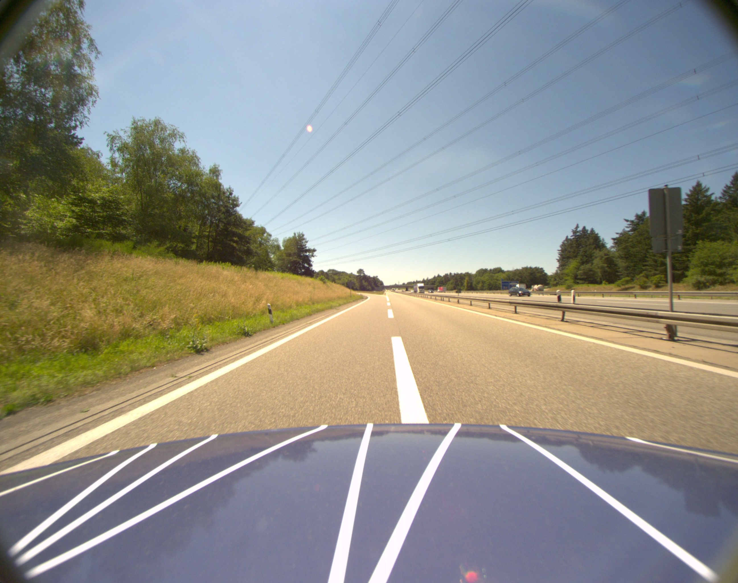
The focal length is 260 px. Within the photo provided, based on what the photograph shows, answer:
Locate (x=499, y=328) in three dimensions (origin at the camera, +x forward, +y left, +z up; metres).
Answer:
(10.35, -5.17, -1.35)

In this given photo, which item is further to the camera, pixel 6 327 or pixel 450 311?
pixel 450 311

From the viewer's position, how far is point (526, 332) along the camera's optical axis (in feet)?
30.1

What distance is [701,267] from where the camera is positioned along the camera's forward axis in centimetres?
5232

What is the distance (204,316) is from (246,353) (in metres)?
4.01

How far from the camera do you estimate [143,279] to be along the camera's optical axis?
1121cm

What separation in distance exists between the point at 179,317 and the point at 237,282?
354 inches

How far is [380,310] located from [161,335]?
1484 cm

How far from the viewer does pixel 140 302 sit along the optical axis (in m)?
8.59

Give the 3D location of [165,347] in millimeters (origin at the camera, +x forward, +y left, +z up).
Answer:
(6800, 5379, -1395)

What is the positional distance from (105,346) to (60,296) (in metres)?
2.66

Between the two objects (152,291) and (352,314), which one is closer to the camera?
(152,291)

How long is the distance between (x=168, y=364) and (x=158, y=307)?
4707 mm

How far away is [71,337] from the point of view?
5.92 metres

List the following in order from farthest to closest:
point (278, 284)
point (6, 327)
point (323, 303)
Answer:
1. point (323, 303)
2. point (278, 284)
3. point (6, 327)

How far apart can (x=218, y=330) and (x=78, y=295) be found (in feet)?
12.4

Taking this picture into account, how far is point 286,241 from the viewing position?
5941 centimetres

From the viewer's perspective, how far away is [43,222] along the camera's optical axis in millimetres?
17384

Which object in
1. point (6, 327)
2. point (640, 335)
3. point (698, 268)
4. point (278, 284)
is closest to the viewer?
point (6, 327)

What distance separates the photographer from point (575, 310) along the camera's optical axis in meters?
9.81

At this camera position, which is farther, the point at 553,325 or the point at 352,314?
the point at 352,314

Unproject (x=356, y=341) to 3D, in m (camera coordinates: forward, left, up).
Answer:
(8.47, 0.47, -1.55)

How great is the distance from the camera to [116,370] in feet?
17.3
